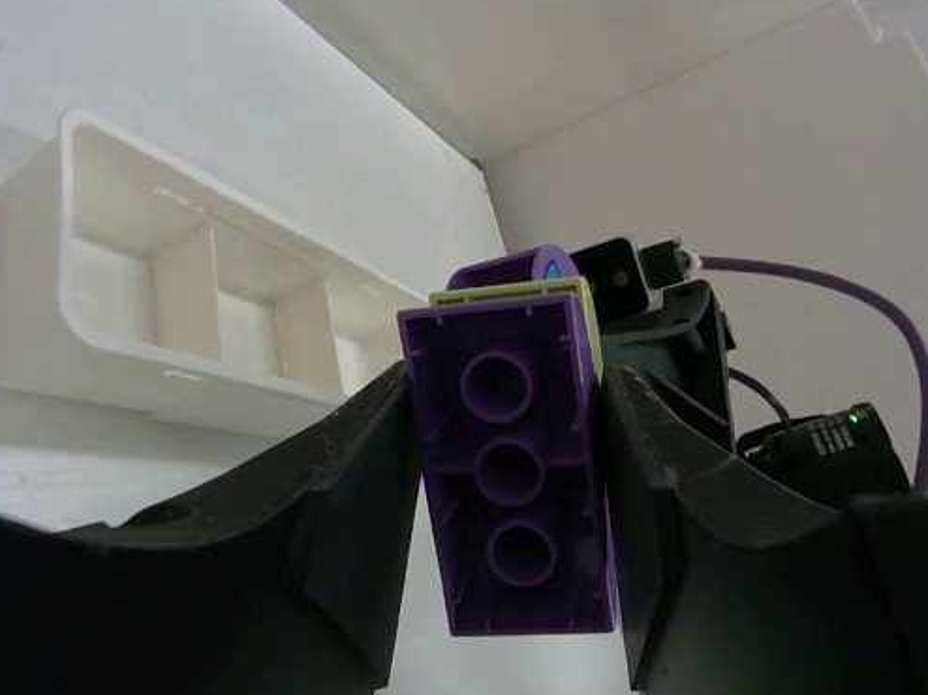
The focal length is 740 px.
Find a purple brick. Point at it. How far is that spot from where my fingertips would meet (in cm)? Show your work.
Where the fingertips would meet: pixel (523, 378), depth ≈ 14.9 cm
Purple brick: pixel (500, 370), depth ≈ 13.4 cm
Ahead = object depth - fingertip depth = 13.4 - 14.9 = -1.5 cm
Right of the fingertips ≈ -0.4 cm
Down from the fingertips ≈ -0.3 cm
Straight-line distance = sqrt(ahead^2 + right^2 + down^2) = sqrt((-1.5)^2 + (-0.4)^2 + (-0.3)^2) = 1.6 cm
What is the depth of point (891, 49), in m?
0.856
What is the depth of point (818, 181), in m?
0.852
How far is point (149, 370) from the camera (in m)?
0.271
